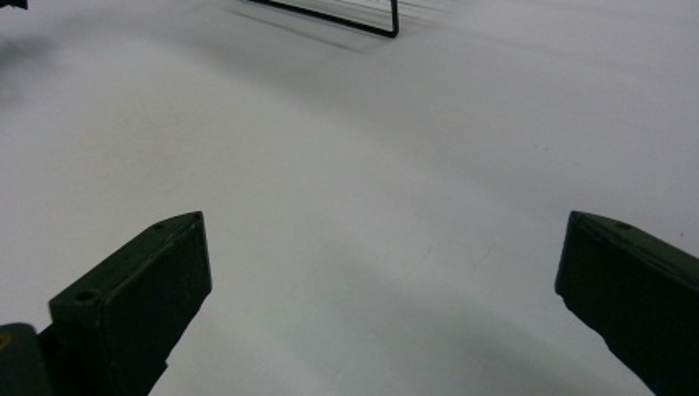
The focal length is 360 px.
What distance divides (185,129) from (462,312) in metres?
0.19

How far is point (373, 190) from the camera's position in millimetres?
173

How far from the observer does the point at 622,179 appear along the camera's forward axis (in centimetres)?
15.7

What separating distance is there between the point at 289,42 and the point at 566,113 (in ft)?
0.66

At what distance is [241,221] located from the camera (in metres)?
0.17

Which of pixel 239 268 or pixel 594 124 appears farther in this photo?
pixel 594 124

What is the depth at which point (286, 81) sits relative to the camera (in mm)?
244

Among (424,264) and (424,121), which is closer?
(424,264)

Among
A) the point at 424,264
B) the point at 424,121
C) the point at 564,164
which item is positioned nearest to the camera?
the point at 424,264

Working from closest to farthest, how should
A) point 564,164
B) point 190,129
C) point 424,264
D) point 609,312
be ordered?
point 609,312, point 424,264, point 564,164, point 190,129

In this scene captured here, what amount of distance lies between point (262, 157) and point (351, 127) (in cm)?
5.3

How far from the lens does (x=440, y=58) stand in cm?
23.5

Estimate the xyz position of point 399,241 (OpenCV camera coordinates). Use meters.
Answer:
(0.022, 0.018, 0.154)

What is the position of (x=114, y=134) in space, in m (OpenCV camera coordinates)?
(-0.154, -0.043, 0.235)

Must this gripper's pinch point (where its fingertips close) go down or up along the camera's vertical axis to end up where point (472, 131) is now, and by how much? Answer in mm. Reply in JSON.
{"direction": "up", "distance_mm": 44}

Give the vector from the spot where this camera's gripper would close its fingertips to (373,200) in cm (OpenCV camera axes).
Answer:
(0.3, -0.7, 5.7)

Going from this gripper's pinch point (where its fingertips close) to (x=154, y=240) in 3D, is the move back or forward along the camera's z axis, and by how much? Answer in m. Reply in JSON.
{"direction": "back", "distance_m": 0.038}

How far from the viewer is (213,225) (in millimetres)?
174

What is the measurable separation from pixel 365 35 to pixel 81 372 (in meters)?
0.27

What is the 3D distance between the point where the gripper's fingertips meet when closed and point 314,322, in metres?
0.05

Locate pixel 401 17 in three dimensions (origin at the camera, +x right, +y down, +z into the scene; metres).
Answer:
(0.042, -0.142, 0.278)

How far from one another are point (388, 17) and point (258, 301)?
23.8cm

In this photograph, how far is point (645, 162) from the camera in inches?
6.32

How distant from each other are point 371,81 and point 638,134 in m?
0.14

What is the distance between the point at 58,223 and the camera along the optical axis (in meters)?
0.19

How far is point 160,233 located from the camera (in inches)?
3.03
